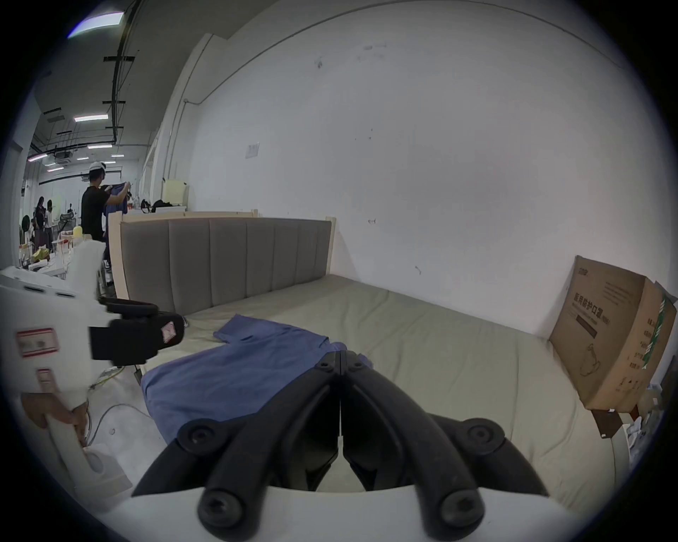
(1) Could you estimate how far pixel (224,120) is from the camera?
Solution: 196.1 centimetres
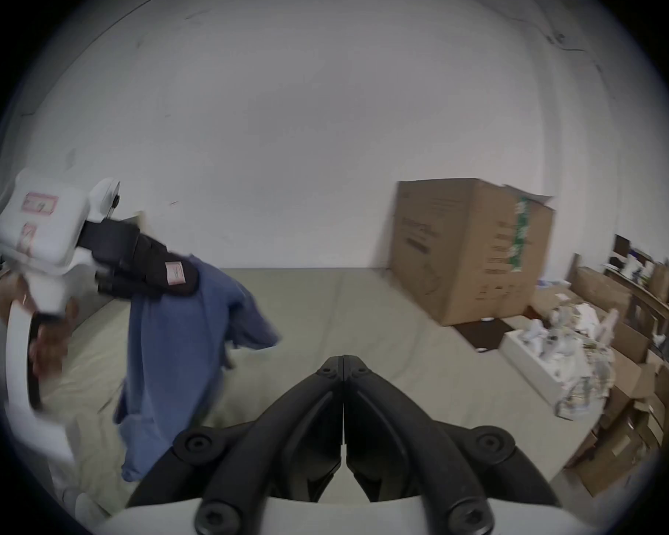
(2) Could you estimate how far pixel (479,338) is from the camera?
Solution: 56.8 centimetres
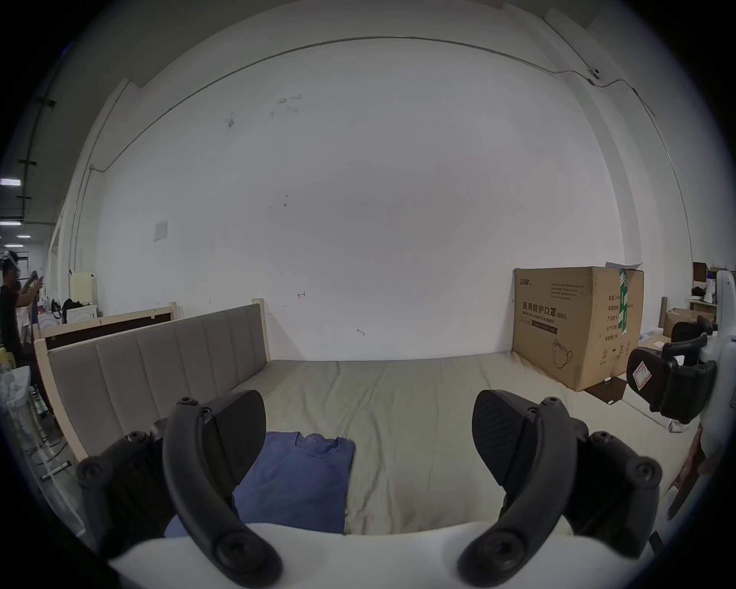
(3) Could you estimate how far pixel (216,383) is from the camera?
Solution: 73.1 centimetres
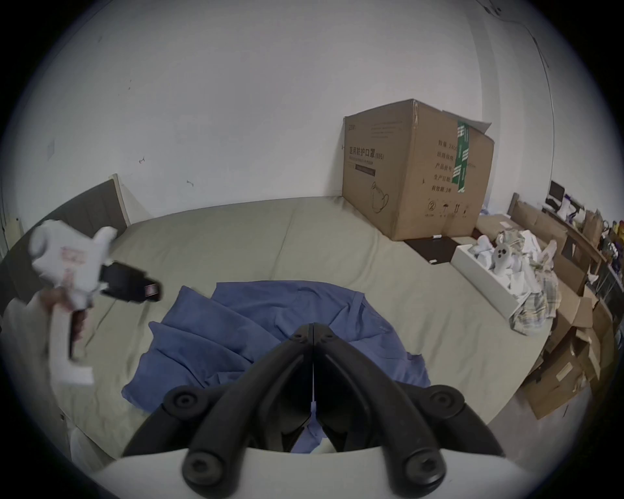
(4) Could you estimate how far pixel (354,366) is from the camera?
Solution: 6.5 centimetres
